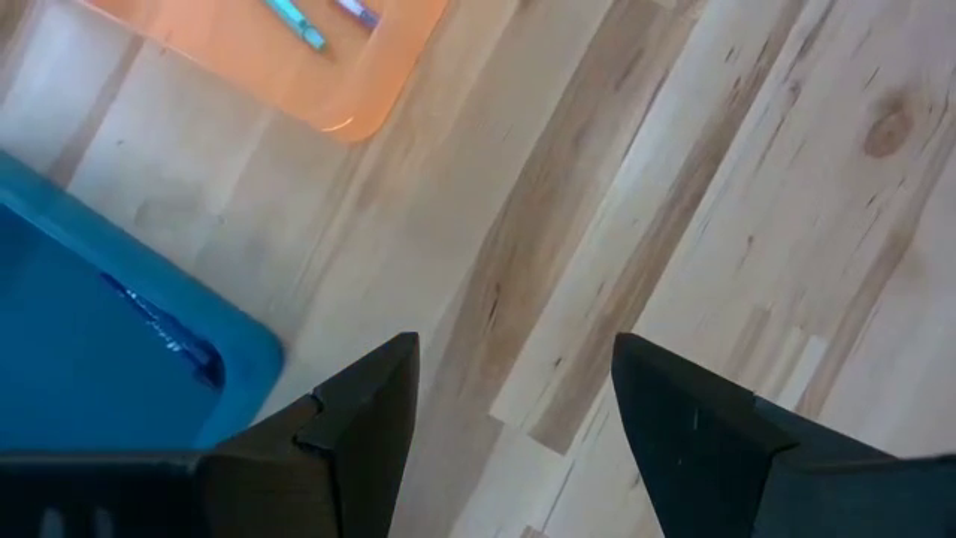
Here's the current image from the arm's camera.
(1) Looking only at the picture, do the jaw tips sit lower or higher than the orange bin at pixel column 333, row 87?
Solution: lower
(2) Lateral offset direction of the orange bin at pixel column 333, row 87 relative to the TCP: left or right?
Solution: left
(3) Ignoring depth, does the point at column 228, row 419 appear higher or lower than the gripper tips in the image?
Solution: lower
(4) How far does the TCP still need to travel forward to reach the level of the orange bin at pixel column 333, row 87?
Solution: approximately 182 mm
